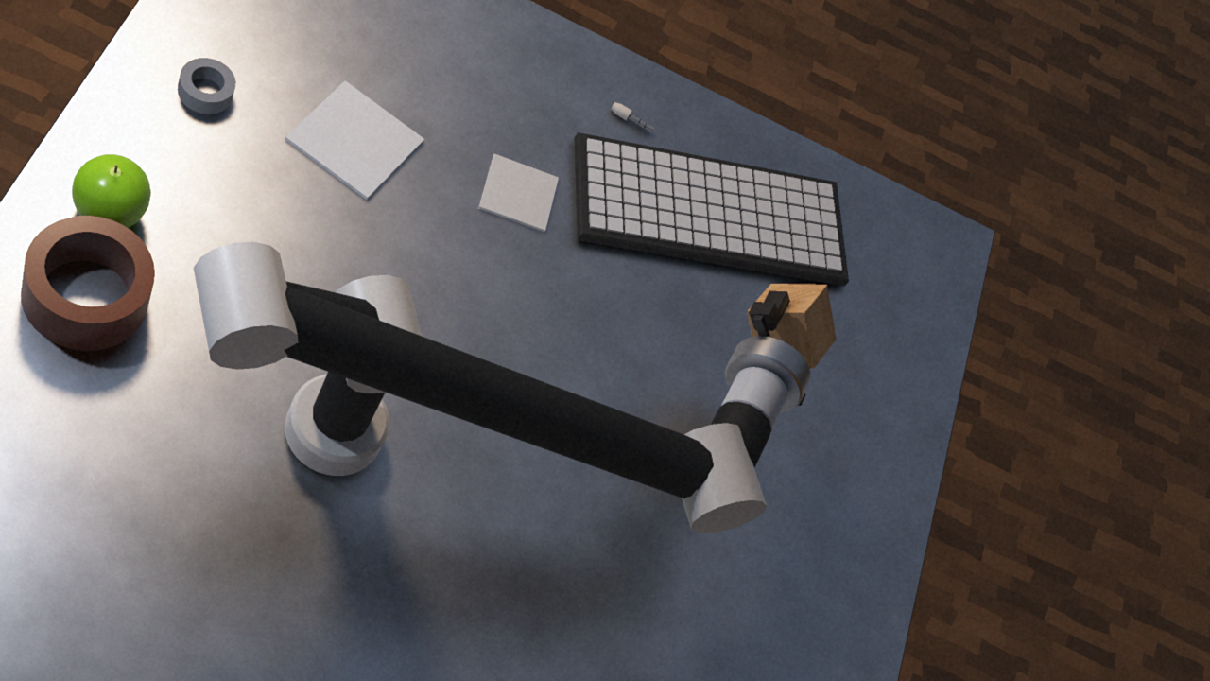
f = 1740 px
Q: Which is more close to camera, the spot at pixel (1201, 538) or the tile at (354, 139)?
A: the spot at pixel (1201, 538) B: the tile at (354, 139)
A: B: the tile at (354, 139)
Q: Depth estimate for the keyboard at (708, 210), please.
A: 2.86 m B: 1.83 m
A: B: 1.83 m
Q: Depth estimate for the spot at pixel (630, 119), please.
A: 3.48 m B: 1.86 m C: 1.00 m
A: B: 1.86 m
Q: Which of these is closer to the viewer: the spot at pixel (838, 257) or the spot at pixel (766, 415)?
A: the spot at pixel (766, 415) B: the spot at pixel (838, 257)
A: A: the spot at pixel (766, 415)
